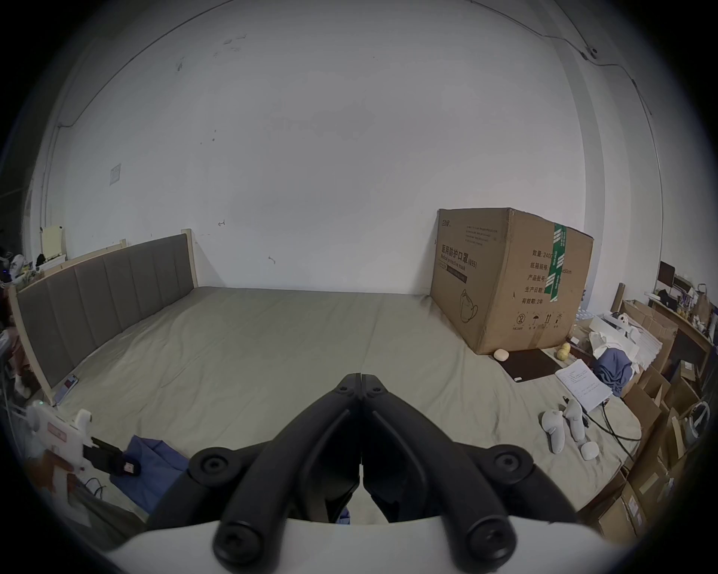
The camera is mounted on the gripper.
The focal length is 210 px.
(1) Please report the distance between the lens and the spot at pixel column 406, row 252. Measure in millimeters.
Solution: It's 1162 mm away.
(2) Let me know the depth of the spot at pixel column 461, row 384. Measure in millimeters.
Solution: 512 mm.
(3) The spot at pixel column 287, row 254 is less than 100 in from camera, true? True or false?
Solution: True.
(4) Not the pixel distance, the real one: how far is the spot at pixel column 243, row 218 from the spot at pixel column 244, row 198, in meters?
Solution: I'd say 0.119 m.
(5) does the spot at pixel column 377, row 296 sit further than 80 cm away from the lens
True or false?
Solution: True.
